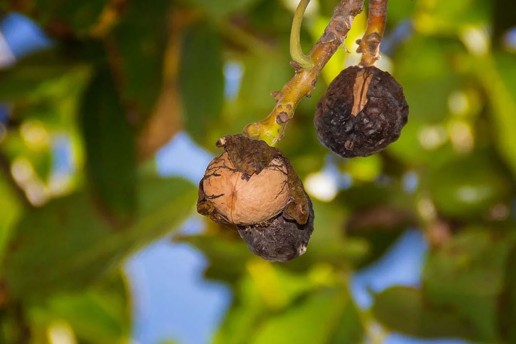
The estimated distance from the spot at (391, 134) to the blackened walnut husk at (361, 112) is 15 mm.
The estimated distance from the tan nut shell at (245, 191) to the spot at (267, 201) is 9 mm.
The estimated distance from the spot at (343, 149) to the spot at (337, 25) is 60 mm.
